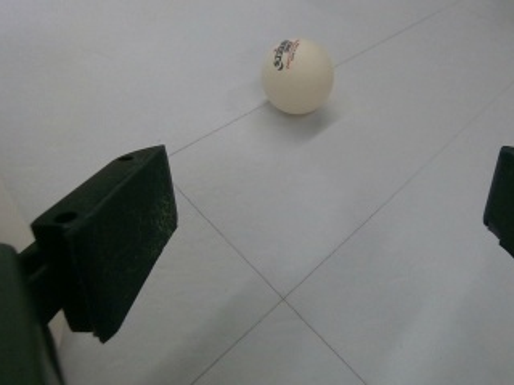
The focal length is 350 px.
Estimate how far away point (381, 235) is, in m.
0.157
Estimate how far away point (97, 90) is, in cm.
19.6
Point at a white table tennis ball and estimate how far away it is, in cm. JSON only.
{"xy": [297, 74], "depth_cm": 17.5}
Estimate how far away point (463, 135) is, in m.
0.207
